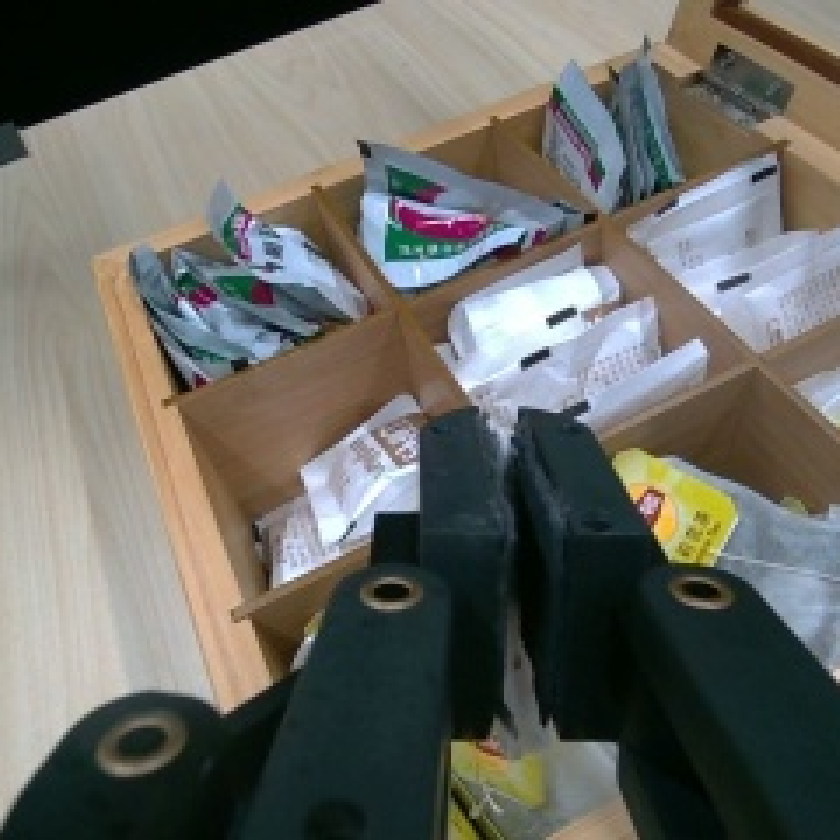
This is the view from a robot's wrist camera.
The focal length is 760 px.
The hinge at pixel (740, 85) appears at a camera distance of 26.7 centimetres.
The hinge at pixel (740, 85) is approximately 1.9 centimetres in width.
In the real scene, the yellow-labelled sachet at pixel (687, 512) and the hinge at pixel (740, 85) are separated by 17.1 centimetres, point to point.
